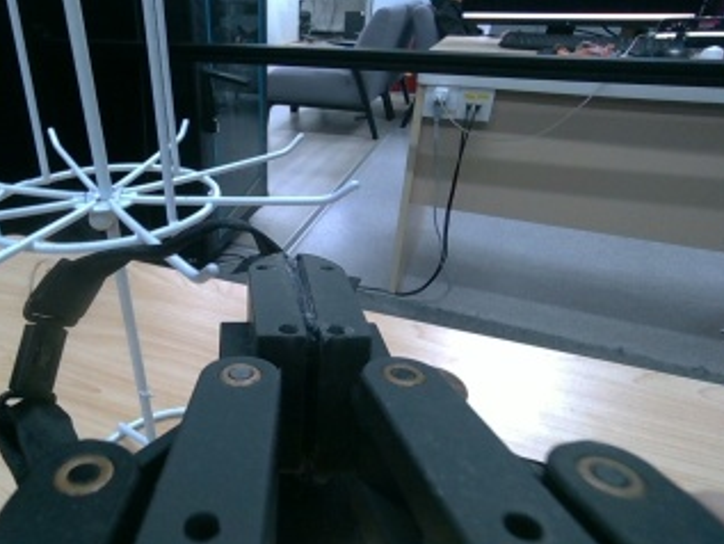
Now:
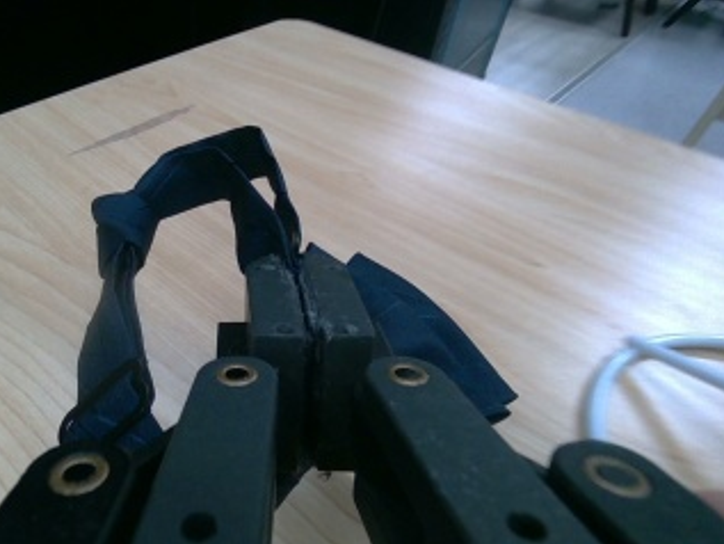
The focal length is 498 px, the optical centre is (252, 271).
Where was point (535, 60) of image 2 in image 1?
[313, 169]
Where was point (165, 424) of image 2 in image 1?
out of view
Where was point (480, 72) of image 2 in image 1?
[262, 193]
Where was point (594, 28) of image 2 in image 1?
[353, 136]
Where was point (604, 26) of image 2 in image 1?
[359, 133]
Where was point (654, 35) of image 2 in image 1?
[397, 134]
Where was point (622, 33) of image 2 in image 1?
[373, 136]
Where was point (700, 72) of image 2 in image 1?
hidden
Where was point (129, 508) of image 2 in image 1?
on the gripper
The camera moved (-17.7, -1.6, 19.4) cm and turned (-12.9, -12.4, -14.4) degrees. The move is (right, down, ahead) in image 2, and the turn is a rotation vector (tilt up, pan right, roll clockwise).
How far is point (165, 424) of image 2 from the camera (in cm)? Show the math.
Match in image 1: out of view, so can't triangulate
Estimated depth: about 16.6 cm
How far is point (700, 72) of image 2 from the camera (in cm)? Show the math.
Match in image 1: hidden, so can't triangulate
Estimated depth: about 215.4 cm
